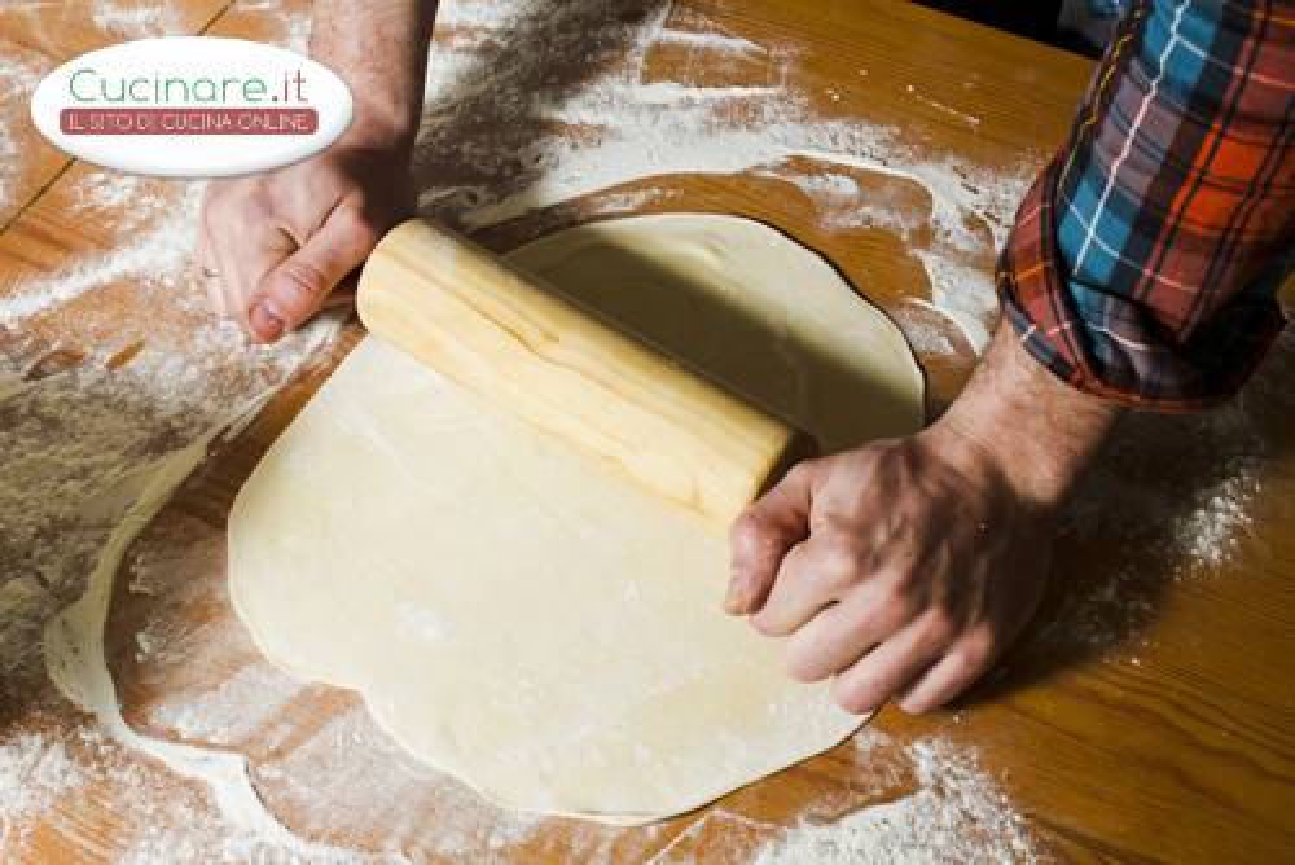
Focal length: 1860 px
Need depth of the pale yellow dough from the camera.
The pale yellow dough sits about 0.957 metres away.
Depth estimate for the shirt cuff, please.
0.872 metres from the camera.
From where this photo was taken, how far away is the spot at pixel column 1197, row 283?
0.861 metres.
